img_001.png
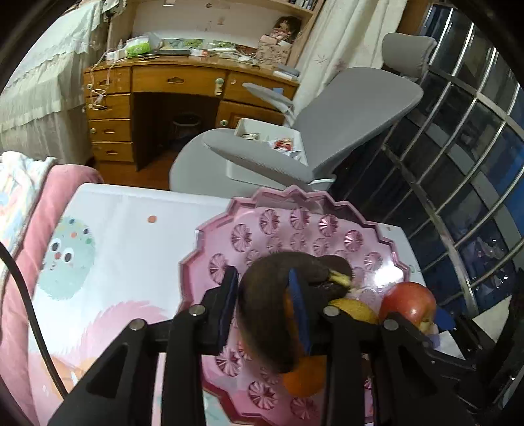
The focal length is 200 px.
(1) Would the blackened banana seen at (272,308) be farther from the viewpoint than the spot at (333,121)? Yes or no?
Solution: no
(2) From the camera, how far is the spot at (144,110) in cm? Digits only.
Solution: 93.8
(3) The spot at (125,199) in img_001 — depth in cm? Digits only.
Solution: 24.4
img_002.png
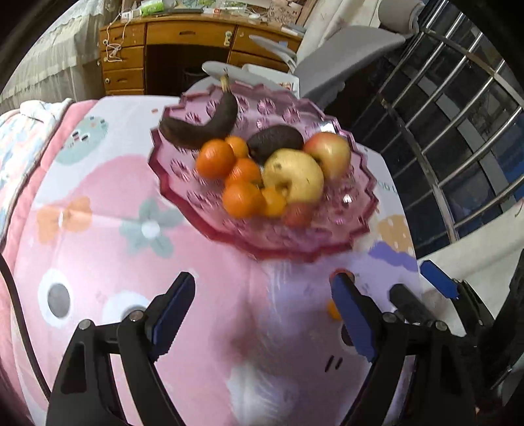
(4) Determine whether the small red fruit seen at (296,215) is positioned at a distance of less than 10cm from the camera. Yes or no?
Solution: no
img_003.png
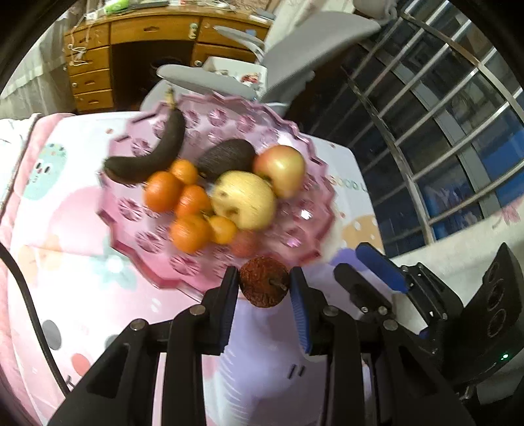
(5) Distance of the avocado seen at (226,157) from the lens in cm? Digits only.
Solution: 22.9
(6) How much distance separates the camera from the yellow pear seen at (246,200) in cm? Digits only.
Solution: 20.1
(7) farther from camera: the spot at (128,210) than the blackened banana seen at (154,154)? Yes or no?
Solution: no
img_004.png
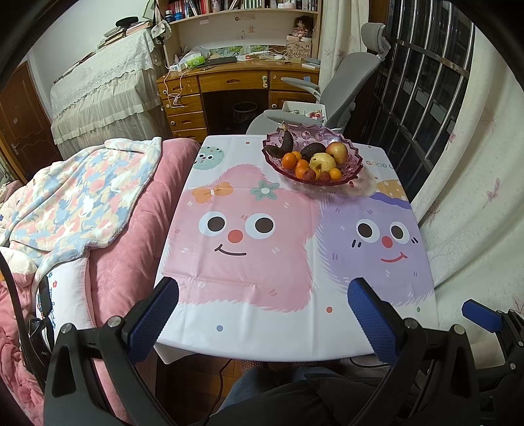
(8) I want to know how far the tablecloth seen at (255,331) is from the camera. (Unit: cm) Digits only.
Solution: 33.6
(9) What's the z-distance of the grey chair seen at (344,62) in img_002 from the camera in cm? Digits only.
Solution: 36.9
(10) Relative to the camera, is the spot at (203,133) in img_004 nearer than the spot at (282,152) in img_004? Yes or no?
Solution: no
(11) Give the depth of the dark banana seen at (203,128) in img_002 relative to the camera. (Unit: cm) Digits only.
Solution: 20.9
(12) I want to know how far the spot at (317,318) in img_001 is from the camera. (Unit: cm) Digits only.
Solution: 7.3
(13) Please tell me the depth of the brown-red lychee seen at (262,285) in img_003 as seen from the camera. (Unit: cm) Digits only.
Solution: 11.1
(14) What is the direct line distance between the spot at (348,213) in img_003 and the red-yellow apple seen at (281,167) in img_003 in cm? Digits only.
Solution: 19.0
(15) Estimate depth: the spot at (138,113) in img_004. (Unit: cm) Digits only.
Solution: 120.0
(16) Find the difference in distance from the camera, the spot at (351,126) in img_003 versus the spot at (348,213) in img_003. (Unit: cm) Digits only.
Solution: 26.1
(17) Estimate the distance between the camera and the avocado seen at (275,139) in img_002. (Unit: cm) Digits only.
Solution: 23.7
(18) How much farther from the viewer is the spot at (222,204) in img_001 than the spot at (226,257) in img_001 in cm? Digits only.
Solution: 9.8
